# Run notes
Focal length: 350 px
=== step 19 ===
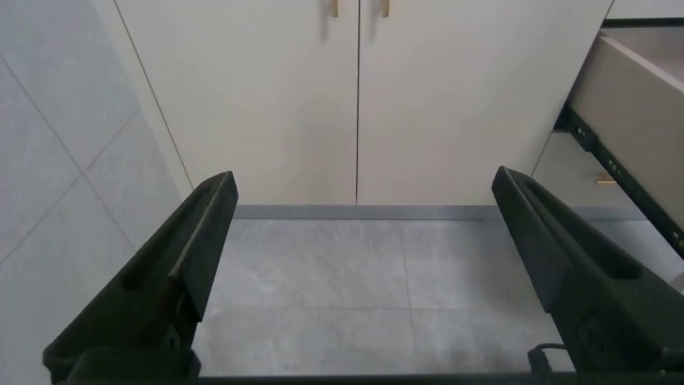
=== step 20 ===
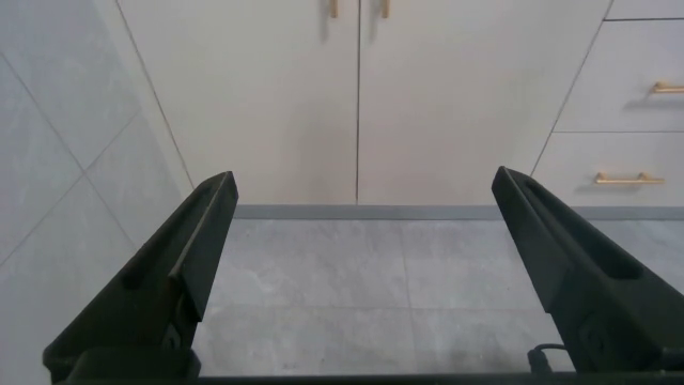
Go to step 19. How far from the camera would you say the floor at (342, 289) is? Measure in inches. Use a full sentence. Measured from the camera, the floor at (342, 289) is 34.1in away.
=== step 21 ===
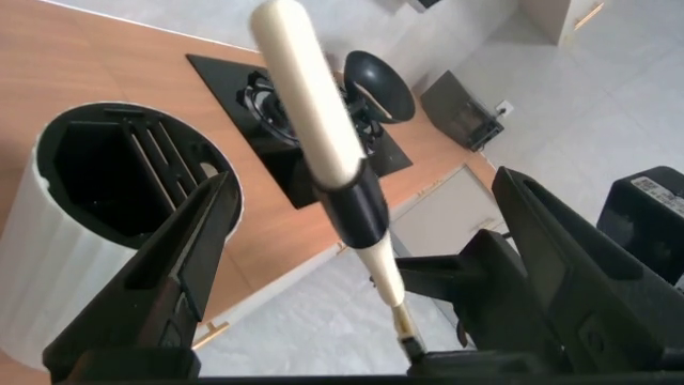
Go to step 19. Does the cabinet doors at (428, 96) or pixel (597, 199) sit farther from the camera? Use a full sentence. Between pixel (597, 199) and the cabinet doors at (428, 96), the one that lies farther from the camera is pixel (597, 199).
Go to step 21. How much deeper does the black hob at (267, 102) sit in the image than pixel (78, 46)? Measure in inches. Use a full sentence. Along the optical axis, the black hob at (267, 102) is offset behind pixel (78, 46) by 11.2in.
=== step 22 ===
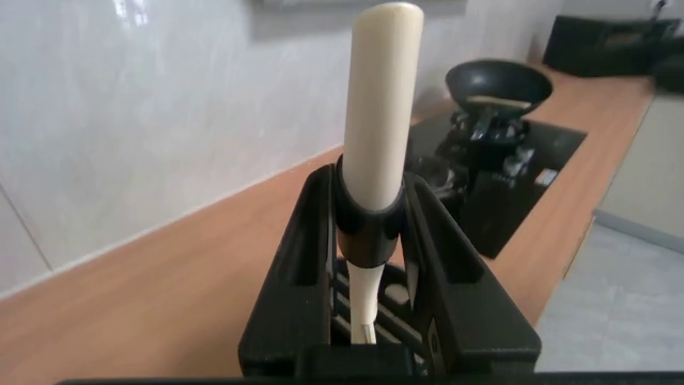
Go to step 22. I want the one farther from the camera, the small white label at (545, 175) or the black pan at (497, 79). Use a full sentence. Ranking the small white label at (545, 175) and the black pan at (497, 79) by depth, the farther comes out as the black pan.
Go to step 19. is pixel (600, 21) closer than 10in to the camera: Nope
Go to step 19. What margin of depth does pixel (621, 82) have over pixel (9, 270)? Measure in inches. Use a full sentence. From the camera, pixel (621, 82) is more distant than pixel (9, 270) by 5.3in.
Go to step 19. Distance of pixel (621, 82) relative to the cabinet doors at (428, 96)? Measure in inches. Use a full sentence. The distance separating the cabinet doors at (428, 96) and pixel (621, 82) is roughly 12.5in.
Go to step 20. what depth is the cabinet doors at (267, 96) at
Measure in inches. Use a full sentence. The camera depth at the cabinet doors at (267, 96) is 27.6in.
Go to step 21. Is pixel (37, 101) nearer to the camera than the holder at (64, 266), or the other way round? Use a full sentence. From the camera's viewpoint, the closer of the holder at (64, 266) and pixel (37, 101) is the holder at (64, 266).
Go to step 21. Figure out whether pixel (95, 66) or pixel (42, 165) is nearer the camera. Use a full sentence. In the comparison between pixel (42, 165) and pixel (95, 66), the closer to the camera is pixel (42, 165).
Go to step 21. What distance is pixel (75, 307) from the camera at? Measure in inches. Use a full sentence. Along the camera's viewing axis, pixel (75, 307) is 10.2in out.
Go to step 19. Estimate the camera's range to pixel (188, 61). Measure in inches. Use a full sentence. The distance between the lens and pixel (188, 61) is 25.5in.
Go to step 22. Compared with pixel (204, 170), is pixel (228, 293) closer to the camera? Yep
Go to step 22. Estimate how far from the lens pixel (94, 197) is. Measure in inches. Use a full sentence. Along the camera's viewing axis, pixel (94, 197) is 22.8in out.
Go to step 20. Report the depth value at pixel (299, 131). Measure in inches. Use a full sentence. The range from the camera to pixel (299, 131) is 29.8in.
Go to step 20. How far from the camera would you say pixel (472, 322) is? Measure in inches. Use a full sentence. Looking through the camera, pixel (472, 322) is about 31.4in away.
